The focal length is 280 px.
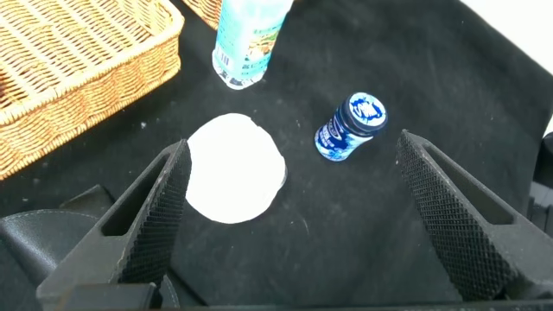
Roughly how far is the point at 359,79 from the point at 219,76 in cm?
20.9

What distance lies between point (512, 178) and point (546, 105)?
24.5 cm

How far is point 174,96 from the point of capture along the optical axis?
31.1 centimetres

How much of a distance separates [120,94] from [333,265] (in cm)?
27.2

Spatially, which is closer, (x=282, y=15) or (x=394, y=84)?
(x=282, y=15)

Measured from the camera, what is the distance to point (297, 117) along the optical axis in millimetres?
350

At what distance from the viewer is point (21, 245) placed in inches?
7.57

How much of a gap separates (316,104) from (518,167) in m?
0.350

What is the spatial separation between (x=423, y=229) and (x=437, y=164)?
0.279 metres

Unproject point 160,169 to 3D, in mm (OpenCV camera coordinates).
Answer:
(-38, 5, 96)

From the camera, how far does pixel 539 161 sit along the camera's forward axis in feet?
1.576

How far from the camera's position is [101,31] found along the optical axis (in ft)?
1.018

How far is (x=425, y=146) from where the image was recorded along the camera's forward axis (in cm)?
10.9

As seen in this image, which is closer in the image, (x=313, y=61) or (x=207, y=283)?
(x=207, y=283)

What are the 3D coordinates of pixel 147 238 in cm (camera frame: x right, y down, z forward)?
(-3.4, 2.3, 7.6)

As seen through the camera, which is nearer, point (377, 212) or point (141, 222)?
point (141, 222)

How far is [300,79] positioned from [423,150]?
29.0 centimetres

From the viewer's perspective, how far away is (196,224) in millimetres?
262

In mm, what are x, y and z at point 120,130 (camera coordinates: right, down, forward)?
(-150, -23, 277)

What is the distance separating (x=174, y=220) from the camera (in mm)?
97

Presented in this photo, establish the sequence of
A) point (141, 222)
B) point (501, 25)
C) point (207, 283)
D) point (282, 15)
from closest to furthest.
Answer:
1. point (141, 222)
2. point (207, 283)
3. point (282, 15)
4. point (501, 25)

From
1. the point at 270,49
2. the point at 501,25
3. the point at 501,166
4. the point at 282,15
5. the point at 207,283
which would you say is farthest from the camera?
the point at 501,25

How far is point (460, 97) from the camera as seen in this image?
1.535 feet
